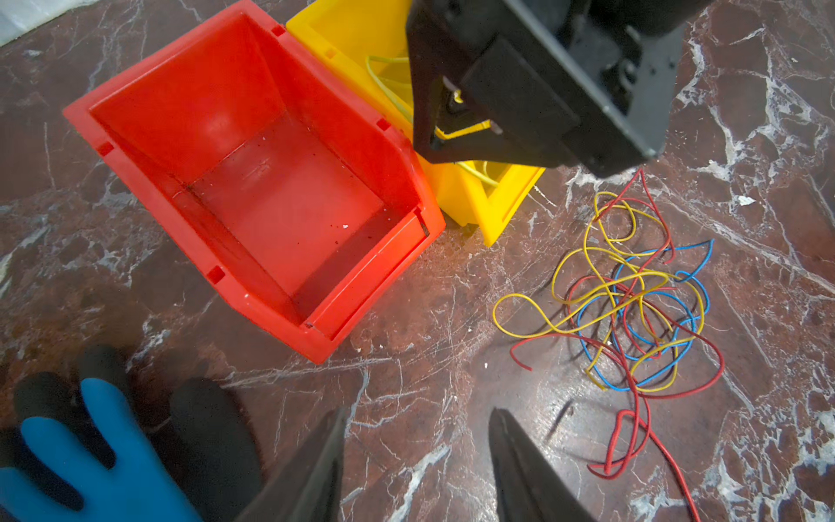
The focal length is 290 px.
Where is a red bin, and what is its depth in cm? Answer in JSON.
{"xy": [276, 176], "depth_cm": 23.5}
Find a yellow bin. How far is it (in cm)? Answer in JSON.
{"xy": [346, 31], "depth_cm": 20.8}
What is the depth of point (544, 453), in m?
0.200
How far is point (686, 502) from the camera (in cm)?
19.9
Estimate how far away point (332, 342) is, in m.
0.176
